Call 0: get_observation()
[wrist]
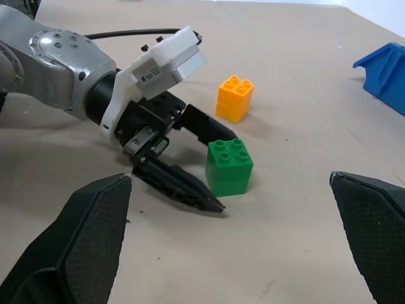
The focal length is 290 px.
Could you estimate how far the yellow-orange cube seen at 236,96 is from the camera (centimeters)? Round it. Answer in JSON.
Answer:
{"value_cm": 31}
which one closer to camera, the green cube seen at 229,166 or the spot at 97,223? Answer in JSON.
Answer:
{"value": "spot at 97,223"}
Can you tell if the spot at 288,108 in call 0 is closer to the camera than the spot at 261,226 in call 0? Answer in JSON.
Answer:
{"value": false}
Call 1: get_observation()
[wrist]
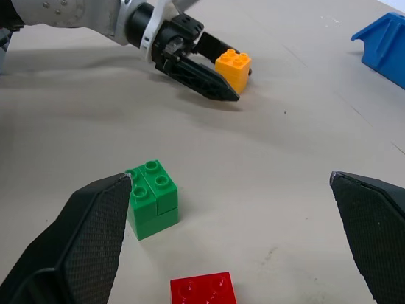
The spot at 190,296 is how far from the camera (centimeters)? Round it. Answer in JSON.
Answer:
{"value_cm": 14}
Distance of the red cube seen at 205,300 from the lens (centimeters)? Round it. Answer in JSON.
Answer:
{"value_cm": 14}
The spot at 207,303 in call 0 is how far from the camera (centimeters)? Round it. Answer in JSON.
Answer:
{"value_cm": 18}
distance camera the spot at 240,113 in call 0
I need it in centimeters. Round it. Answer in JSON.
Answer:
{"value_cm": 32}
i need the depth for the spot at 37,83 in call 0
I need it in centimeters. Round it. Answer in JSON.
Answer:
{"value_cm": 23}
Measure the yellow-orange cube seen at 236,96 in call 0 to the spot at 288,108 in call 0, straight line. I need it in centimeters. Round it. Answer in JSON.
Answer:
{"value_cm": 9}
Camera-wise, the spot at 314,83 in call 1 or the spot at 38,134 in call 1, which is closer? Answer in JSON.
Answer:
{"value": "spot at 38,134 in call 1"}
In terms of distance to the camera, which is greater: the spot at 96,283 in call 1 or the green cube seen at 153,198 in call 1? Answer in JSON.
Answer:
{"value": "green cube seen at 153,198 in call 1"}
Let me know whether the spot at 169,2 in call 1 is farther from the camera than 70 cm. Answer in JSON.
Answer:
{"value": false}
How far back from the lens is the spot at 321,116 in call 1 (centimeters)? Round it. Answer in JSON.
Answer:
{"value_cm": 32}
